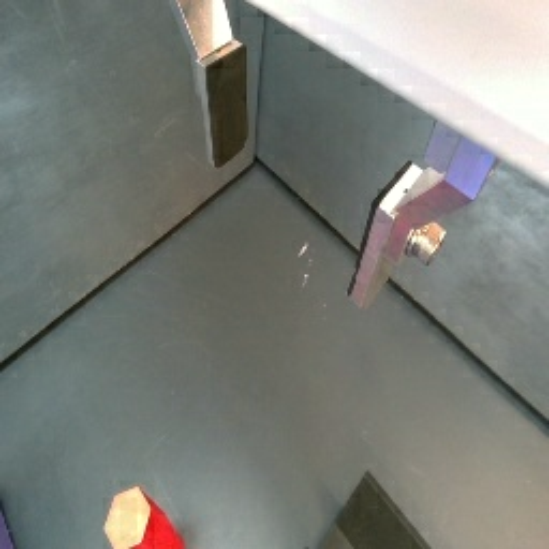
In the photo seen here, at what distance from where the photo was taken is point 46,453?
0.273 m

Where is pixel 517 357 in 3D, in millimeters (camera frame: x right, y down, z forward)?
(222, 53, 295)

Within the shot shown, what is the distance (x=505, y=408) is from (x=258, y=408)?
0.219 meters

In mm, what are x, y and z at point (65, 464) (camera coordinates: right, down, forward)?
(-164, 114, 269)

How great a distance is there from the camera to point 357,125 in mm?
354

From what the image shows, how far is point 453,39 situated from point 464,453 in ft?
0.946

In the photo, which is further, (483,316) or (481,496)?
(483,316)

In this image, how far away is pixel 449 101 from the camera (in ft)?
0.212

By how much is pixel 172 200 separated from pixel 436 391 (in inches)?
12.10

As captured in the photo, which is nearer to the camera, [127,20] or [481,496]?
[481,496]

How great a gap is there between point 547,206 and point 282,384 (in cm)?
24.4

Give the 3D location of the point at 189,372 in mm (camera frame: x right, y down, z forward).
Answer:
(-72, 66, 308)

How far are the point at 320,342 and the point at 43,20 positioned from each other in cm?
34.3

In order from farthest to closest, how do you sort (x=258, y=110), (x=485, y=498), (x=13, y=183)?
(x=258, y=110) > (x=13, y=183) > (x=485, y=498)

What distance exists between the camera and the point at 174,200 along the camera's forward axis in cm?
38.2

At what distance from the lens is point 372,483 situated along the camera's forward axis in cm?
23.2

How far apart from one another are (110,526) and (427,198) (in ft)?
0.580

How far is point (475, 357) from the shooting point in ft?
1.042

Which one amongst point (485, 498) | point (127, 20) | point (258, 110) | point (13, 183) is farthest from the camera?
point (258, 110)

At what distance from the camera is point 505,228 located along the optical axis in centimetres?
29.0

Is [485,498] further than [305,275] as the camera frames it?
No

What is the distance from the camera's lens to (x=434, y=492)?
263mm

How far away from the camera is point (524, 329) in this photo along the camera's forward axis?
0.955 feet
